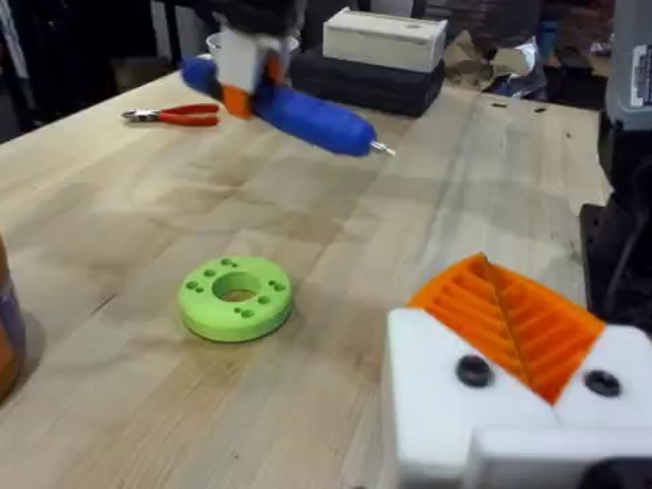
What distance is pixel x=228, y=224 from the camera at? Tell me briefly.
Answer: That's 20.3 inches.
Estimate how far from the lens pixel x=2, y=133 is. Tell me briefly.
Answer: About 113.2 inches from the camera.
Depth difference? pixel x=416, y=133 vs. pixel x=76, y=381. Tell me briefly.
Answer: By about 15.1 inches.
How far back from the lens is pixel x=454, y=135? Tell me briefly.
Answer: About 29.0 inches.
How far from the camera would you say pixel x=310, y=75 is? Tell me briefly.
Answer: It's about 32.3 inches away.
